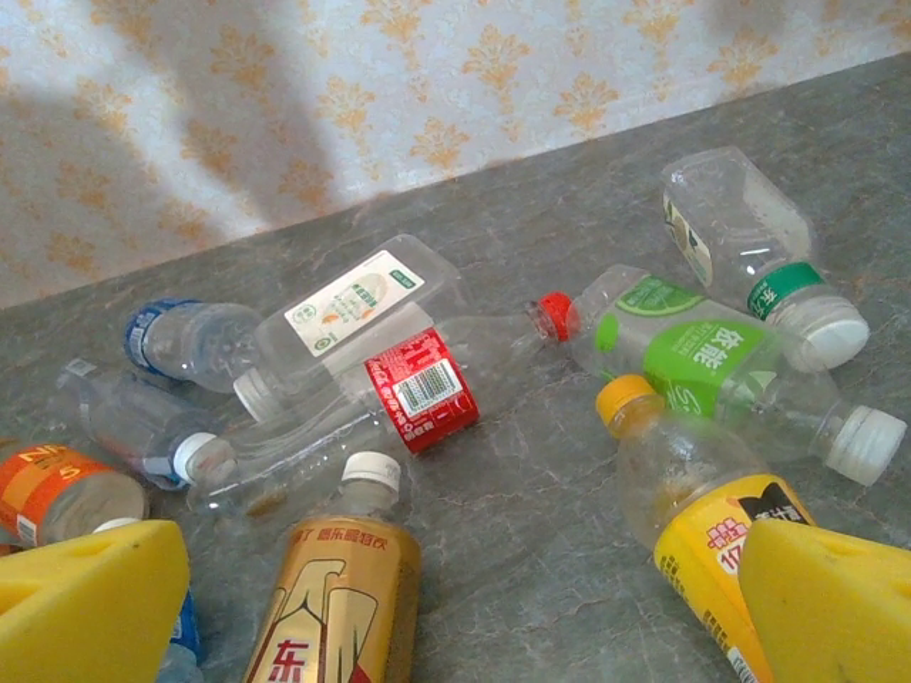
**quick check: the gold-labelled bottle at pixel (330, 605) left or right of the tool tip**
Left.

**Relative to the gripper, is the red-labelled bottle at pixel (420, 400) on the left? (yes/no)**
Yes.

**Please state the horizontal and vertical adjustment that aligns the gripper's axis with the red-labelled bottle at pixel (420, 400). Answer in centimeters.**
Left 2.2 centimeters, down 9.1 centimeters.

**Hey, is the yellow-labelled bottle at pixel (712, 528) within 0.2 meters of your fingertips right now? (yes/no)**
Yes.

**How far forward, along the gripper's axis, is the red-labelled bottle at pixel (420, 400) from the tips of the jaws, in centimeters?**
~18.9 centimeters.

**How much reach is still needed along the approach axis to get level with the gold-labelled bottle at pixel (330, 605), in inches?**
~3.3 inches.

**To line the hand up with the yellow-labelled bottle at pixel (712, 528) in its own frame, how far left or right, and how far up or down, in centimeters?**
Right 9.4 centimeters, down 8.3 centimeters.

